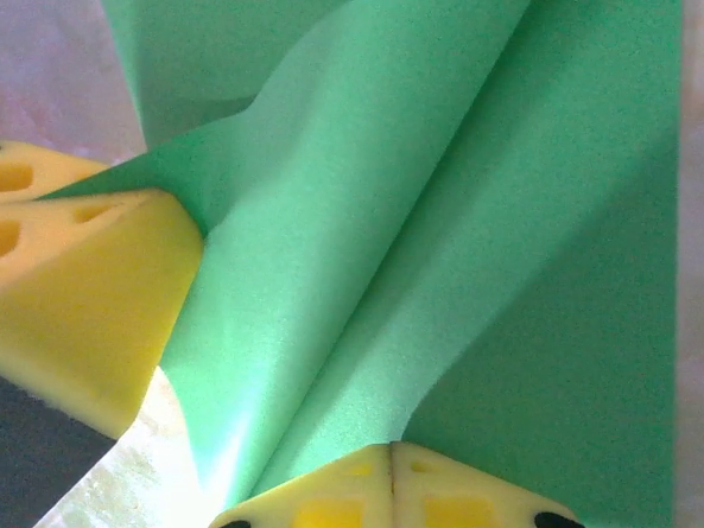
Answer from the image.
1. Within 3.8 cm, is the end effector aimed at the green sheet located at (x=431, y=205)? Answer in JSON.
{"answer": false}
